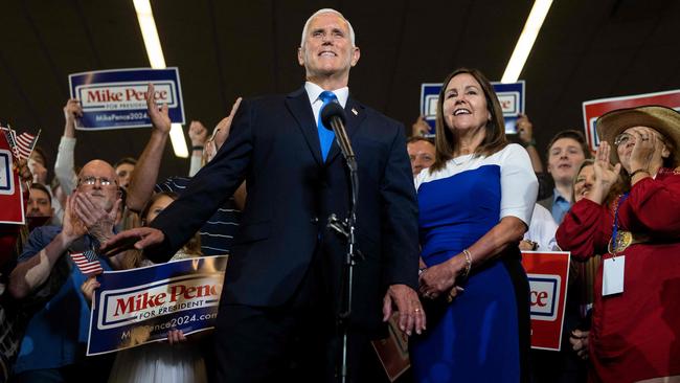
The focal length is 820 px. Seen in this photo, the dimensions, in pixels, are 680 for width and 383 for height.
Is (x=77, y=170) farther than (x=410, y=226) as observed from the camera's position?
Yes

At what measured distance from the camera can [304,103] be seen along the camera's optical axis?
2.72 metres

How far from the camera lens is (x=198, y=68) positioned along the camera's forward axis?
371 inches

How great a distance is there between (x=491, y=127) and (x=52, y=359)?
7.06 ft

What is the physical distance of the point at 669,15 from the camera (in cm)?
828

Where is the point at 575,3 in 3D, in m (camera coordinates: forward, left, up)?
(8.01, -2.29, 1.82)

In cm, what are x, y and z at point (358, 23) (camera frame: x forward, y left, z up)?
(827, -18, 168)

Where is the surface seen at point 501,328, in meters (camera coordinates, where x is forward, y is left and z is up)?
(2.78, -0.54, -0.46)

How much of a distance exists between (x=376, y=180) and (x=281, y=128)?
1.13ft

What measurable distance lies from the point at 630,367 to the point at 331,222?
4.98 feet

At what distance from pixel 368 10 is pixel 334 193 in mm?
5751

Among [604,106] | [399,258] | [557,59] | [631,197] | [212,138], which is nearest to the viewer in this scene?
[399,258]

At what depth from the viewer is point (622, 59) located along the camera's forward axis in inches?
361

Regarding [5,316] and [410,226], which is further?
[5,316]

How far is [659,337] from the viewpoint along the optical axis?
3045 mm

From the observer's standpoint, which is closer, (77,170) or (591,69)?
(77,170)

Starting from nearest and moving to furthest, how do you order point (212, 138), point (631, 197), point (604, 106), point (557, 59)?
point (631, 197)
point (212, 138)
point (604, 106)
point (557, 59)

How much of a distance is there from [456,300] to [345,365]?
2.58 ft

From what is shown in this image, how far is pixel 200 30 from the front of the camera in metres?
8.53

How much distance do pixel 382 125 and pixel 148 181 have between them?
176 cm

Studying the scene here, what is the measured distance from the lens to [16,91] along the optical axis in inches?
397

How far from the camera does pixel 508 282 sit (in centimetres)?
283

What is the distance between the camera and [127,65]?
30.5 ft
